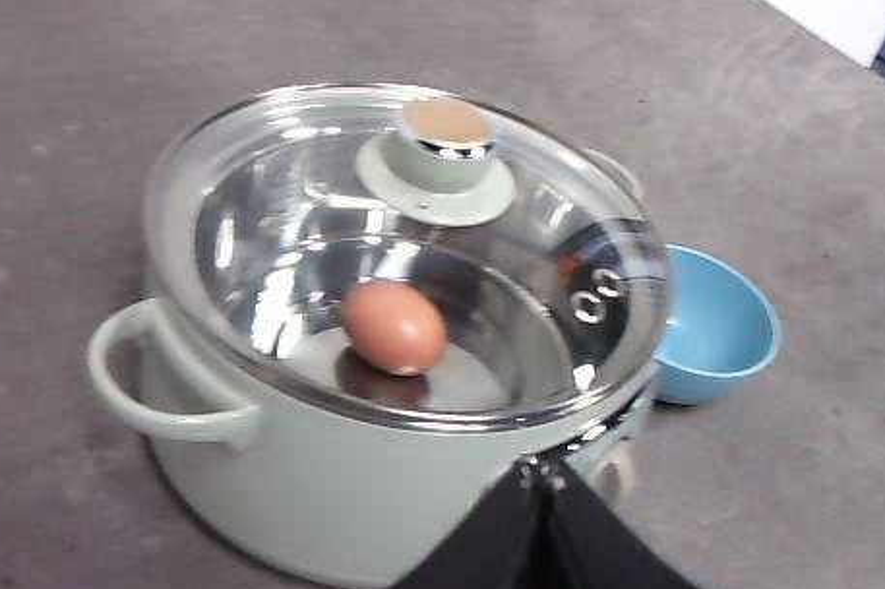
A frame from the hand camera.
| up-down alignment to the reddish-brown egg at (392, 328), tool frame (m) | 0.088 down |
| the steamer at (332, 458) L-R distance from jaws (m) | 0.078 to the left |
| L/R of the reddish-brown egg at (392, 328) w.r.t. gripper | left |
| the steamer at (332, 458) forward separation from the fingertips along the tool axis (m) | 0.174 |
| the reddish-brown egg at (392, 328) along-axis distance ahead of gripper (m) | 0.282 |
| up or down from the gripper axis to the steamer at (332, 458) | down |
